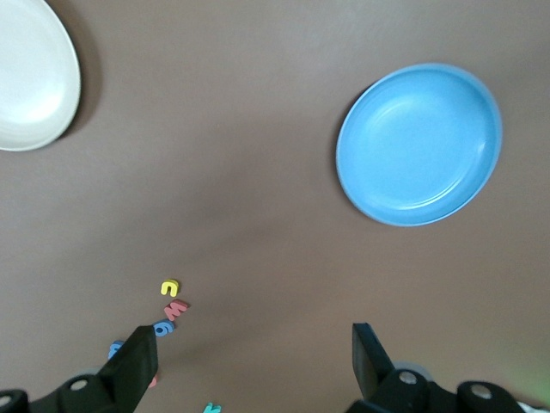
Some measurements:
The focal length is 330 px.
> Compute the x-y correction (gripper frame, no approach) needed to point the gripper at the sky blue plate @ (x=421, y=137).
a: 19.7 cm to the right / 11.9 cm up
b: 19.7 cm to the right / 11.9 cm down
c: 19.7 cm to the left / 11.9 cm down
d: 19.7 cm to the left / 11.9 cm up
a
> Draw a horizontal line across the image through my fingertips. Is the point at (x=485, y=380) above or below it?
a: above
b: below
b
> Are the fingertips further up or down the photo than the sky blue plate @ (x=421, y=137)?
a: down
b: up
a
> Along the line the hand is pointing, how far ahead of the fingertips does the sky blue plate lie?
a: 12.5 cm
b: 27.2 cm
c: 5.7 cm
b
